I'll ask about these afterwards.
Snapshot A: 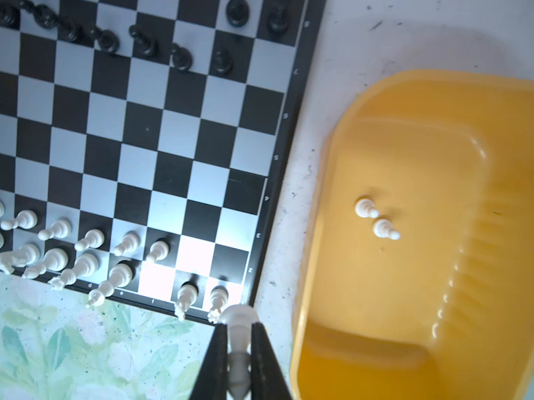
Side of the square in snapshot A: left.
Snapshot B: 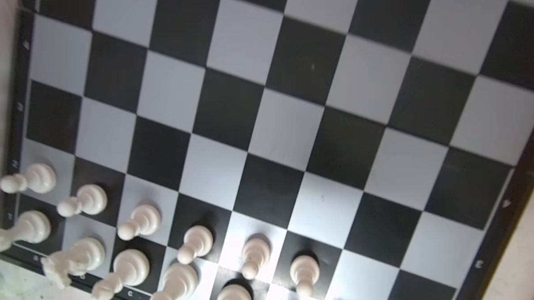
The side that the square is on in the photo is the right.
